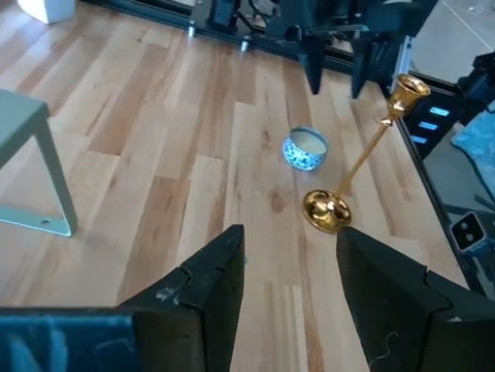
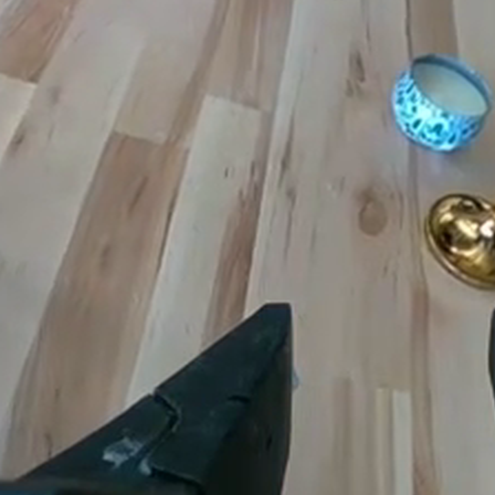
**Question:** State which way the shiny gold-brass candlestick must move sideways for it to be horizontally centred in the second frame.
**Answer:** Left.

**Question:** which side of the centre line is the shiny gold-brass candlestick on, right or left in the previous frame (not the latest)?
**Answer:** Right.

